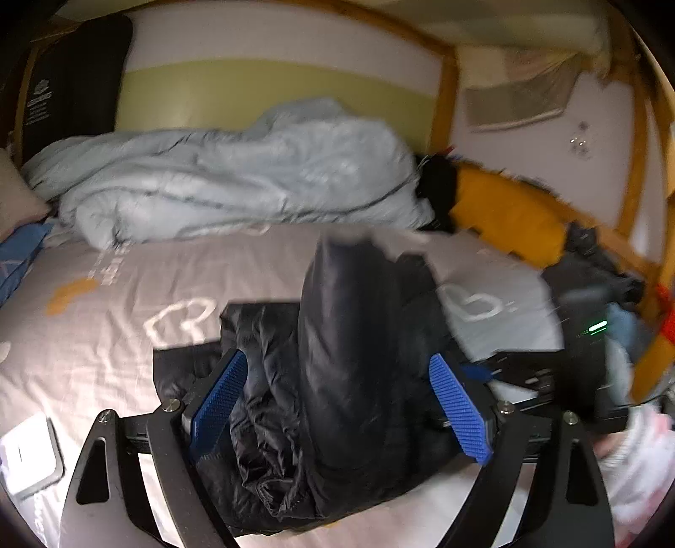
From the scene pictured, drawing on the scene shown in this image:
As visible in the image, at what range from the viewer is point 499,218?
763 millimetres

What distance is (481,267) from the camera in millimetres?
611

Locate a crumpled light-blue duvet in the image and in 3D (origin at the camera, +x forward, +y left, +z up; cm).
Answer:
(232, 185), at (55.4, 24.6, 22.7)

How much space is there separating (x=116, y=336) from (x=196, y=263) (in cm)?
24.0

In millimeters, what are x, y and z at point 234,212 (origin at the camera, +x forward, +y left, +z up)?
(575, 244, 165)

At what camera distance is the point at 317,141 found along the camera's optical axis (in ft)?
2.152

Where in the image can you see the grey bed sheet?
[105, 337]

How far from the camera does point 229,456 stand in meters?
0.173

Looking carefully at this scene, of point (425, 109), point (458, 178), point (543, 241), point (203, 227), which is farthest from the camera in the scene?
point (425, 109)

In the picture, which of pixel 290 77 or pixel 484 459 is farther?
pixel 290 77

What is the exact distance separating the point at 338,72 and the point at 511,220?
34.67 inches

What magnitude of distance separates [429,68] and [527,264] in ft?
3.478

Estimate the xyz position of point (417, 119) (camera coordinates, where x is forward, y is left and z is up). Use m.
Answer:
(1.059, -0.403, 0.804)

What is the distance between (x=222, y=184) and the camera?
540 millimetres

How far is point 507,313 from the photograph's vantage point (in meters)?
0.431

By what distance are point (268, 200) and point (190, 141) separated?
33.0cm

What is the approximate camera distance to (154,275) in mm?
416

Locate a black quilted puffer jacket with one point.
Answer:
[337, 379]

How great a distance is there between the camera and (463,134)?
106.1 centimetres

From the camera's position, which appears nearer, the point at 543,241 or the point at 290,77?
the point at 543,241
